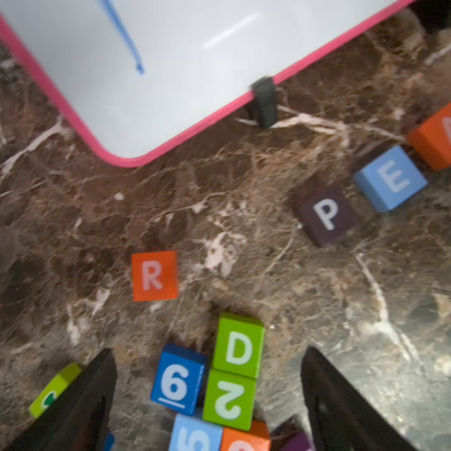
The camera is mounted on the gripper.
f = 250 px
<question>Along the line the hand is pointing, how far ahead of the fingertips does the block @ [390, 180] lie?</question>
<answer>Approx. 94 millimetres.</answer>
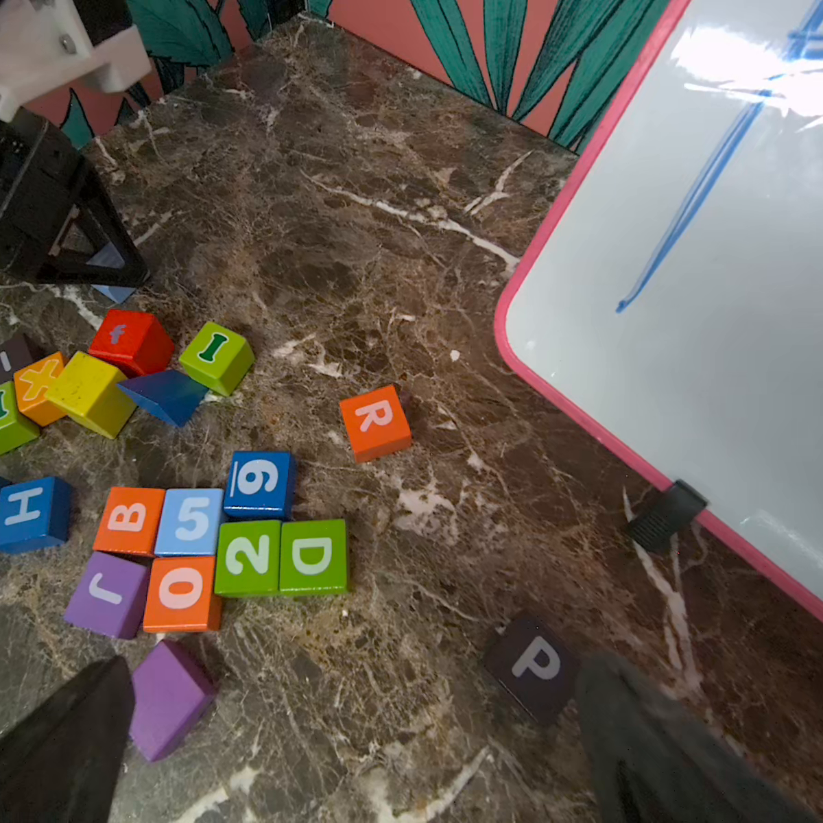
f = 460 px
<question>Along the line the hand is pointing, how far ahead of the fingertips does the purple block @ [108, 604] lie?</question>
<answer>Approx. 88 millimetres.</answer>
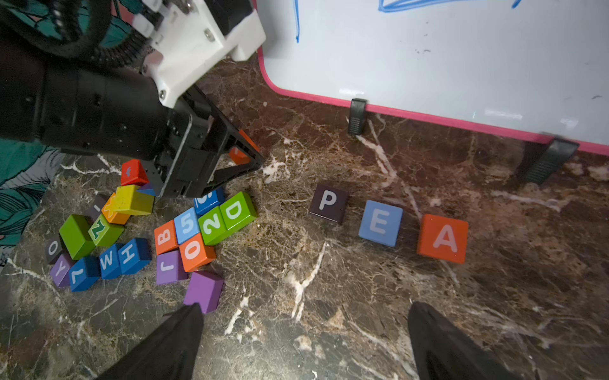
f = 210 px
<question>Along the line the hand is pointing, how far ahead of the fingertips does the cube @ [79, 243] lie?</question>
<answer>Approx. 162 millimetres.</answer>
